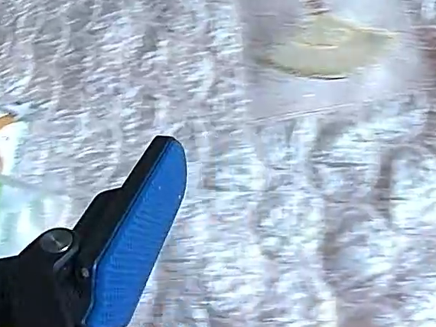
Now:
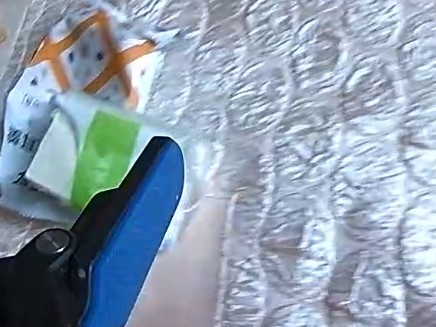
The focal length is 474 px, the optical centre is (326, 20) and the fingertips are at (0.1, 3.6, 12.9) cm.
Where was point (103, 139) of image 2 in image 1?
out of view
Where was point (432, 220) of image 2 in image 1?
[227, 253]
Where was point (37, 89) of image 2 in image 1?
out of view
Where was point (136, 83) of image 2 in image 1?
[0, 150]
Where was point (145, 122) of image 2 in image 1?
[7, 182]
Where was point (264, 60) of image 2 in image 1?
[100, 122]
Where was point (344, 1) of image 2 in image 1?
[164, 64]
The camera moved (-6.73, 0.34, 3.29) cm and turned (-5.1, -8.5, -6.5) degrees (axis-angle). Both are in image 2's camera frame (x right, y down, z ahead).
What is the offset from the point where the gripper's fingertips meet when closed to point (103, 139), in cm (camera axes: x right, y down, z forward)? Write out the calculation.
Match in image 1: out of view, so can't triangulate
Depth by eye ≈ 18.5 cm
Right of the camera ≈ -9.7 cm
Down from the camera ≈ 5.2 cm
From the fingertips = (right, down, depth) − fingertips = (-9.7, 5.2, 18.5) − (0.1, 3.6, 12.9) = (-9.8, 1.6, 5.6) cm
Is that point where the fingertips would close? no
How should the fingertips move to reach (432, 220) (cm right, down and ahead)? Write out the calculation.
Match in image 1: (227, 253)
Lens distortion: too large to triangulate
Depth by eye ≈ 17.1 cm
Right of the camera ≈ 4.2 cm
Down from the camera ≈ 7.9 cm
From the fingertips = (right, down, depth) − fingertips = (4.2, 7.9, 17.1) − (0.1, 3.6, 12.9) = (4.1, 4.3, 4.2) cm
Is that point where the fingertips would close? no
